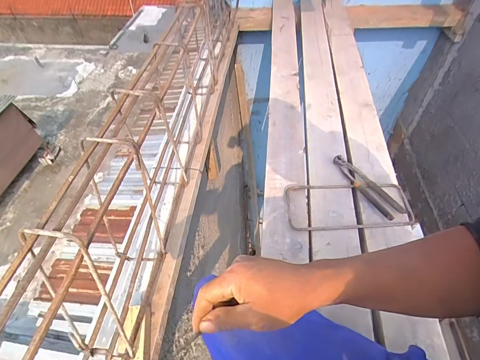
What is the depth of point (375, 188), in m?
0.738
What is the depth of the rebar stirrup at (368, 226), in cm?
71.7
